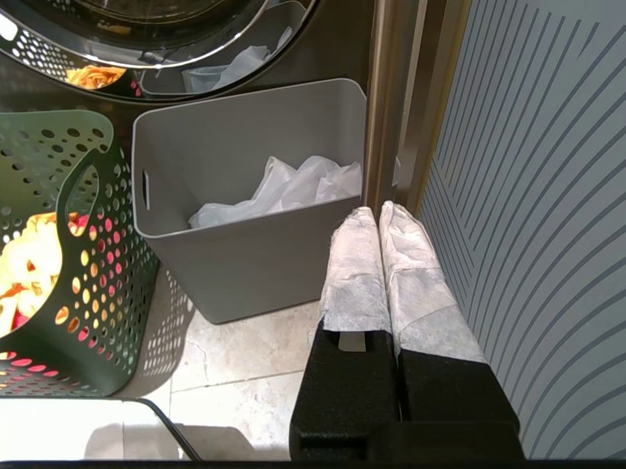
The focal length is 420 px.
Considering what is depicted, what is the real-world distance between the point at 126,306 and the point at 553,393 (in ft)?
2.071

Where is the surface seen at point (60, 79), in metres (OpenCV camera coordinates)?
(-0.376, -0.233, 0.653)

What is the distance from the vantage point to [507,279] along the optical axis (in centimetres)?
27.7

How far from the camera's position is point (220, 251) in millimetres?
586

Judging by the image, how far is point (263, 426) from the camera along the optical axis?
67.3cm

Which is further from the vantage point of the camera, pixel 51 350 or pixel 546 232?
pixel 51 350

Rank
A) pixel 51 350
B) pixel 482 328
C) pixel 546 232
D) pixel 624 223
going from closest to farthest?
pixel 624 223
pixel 546 232
pixel 482 328
pixel 51 350

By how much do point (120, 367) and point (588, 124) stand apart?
27.58 inches

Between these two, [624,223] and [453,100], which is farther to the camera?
[453,100]

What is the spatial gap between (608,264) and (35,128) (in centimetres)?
78.9

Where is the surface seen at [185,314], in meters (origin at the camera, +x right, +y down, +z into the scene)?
(-0.235, 0.149, 0.799)

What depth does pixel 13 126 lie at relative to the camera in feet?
2.264

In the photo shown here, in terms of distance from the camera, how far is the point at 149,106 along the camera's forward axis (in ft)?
2.309

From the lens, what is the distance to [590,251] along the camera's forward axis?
19.1 cm

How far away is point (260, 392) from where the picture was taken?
2.313 ft

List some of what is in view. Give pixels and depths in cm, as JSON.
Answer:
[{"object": "basket", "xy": [21, 149], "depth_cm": 72.1}]

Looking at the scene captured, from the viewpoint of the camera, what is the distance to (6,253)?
69.9 centimetres
